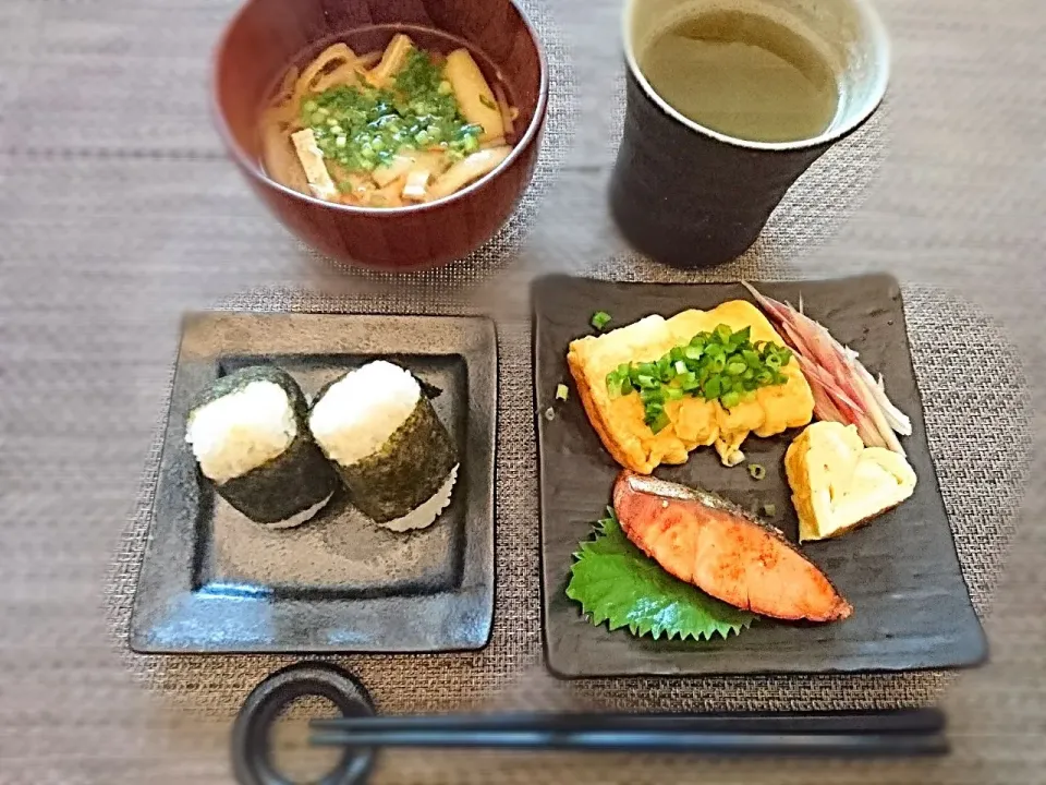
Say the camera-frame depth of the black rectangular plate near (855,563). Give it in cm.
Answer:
45.7
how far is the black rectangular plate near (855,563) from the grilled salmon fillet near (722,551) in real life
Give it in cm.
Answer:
5.2
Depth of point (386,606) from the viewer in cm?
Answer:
43.4
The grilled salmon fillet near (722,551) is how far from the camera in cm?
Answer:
44.7
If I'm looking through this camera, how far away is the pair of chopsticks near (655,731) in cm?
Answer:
42.6
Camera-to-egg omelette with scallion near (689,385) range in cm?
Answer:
46.4
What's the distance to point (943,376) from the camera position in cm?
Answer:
50.6
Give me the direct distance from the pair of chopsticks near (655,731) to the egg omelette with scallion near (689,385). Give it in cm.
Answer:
12.7
